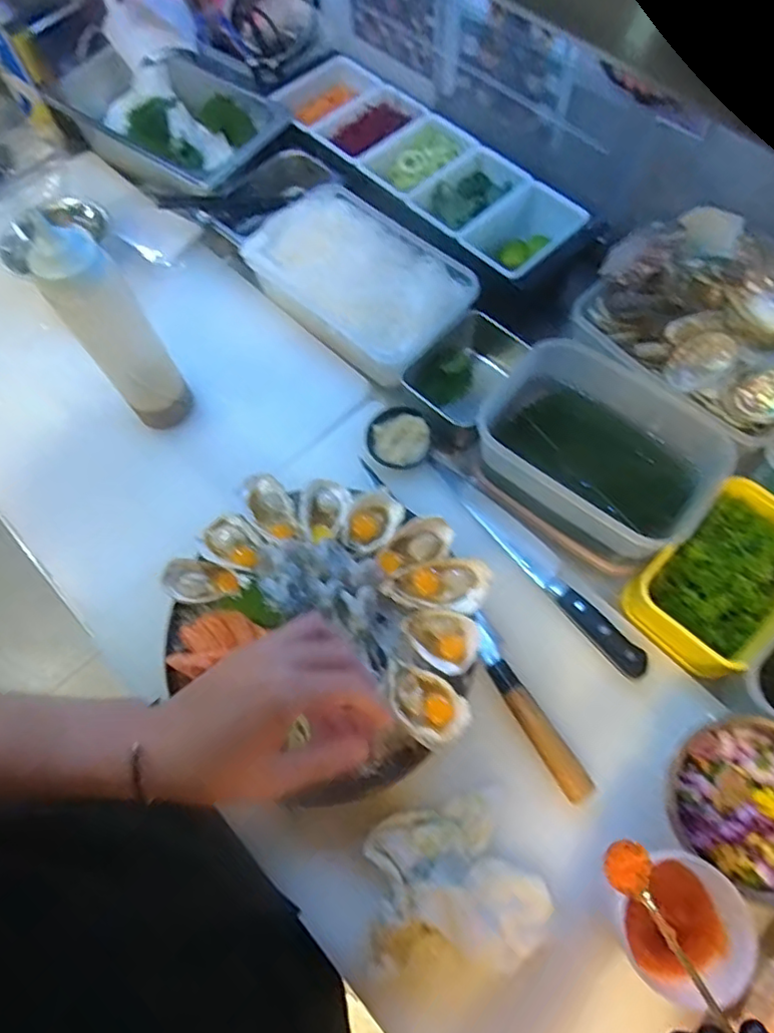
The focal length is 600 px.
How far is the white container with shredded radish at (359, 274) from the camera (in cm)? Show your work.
Opposite edges: (275, 213), (436, 339)
Actual span ≈ 24.6 cm
Span in the image = √((436 − 275)² + (339 − 213)²) = 204 px
Distance = focal length × actual span / span in the image = 600 × 24.6 / 204 = 72.4 cm
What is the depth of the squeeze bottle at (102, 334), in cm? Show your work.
Opposite edges: (33, 218), (188, 417)
Actual span ≈ 24.7 cm
Span in the image = √((188 − 33)² + (417 − 218)²) = 252 px
Distance = focal length × actual span / span in the image = 600 × 24.7 / 252 = 58.8 cm
